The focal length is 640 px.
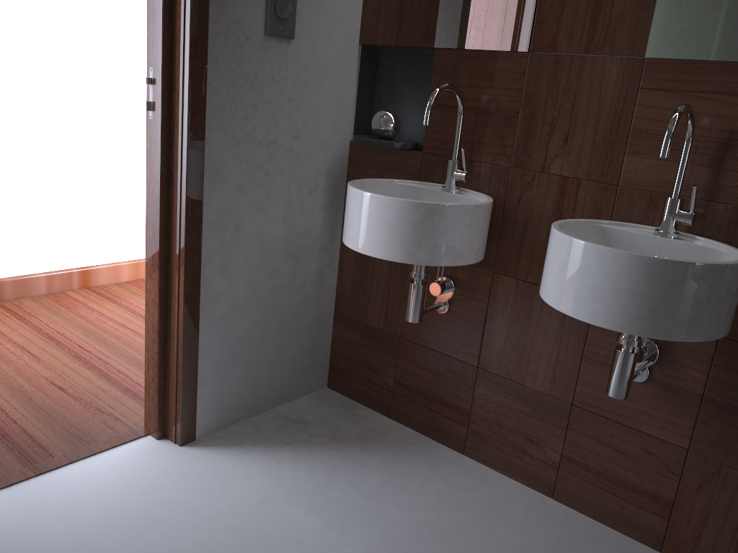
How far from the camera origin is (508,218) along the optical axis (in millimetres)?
1886

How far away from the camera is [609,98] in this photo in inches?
64.9

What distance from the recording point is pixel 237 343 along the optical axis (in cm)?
207

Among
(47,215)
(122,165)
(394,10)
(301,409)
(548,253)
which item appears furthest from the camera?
(122,165)

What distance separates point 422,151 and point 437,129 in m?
0.11

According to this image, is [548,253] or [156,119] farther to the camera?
[156,119]

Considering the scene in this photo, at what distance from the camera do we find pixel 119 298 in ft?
10.5

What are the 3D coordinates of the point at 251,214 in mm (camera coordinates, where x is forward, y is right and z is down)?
(1981, -363, -193)

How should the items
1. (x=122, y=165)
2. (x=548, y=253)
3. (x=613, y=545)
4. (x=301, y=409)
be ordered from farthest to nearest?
1. (x=122, y=165)
2. (x=301, y=409)
3. (x=613, y=545)
4. (x=548, y=253)

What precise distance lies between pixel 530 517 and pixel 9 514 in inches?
55.0

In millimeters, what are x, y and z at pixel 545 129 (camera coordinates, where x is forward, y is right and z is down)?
(1773, 489, -409)

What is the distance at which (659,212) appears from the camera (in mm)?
1611

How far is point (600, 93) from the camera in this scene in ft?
5.45

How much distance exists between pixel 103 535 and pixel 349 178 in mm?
1336

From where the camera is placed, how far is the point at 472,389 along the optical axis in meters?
2.06

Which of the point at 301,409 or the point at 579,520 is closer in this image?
the point at 579,520

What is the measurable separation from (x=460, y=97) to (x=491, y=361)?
0.80 metres

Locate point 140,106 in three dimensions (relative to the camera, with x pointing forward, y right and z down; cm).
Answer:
(330, -118, -88)

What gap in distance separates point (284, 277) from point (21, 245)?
1.61m

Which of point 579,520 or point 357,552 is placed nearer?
point 357,552

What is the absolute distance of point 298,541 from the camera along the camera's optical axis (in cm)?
164

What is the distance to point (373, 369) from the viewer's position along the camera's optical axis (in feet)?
7.62

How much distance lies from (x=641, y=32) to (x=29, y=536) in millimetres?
1944
